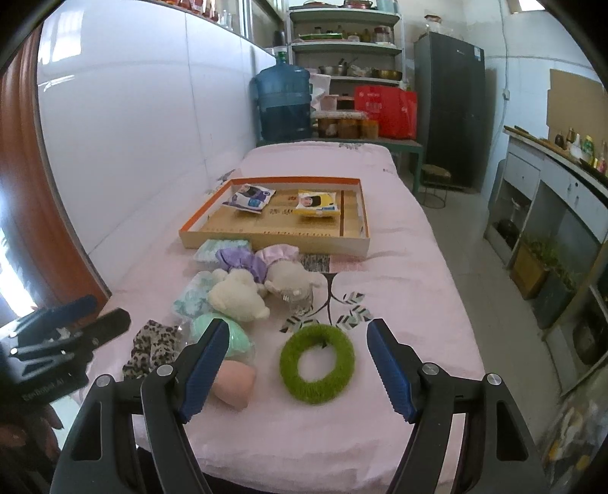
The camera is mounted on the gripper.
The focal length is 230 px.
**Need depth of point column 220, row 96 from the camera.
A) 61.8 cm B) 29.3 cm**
A

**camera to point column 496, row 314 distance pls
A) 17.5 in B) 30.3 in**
B

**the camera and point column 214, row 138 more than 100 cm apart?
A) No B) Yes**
A

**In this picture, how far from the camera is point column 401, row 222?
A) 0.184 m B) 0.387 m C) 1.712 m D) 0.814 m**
B

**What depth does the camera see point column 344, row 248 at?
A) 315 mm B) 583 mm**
A

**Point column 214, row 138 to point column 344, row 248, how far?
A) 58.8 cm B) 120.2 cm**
A

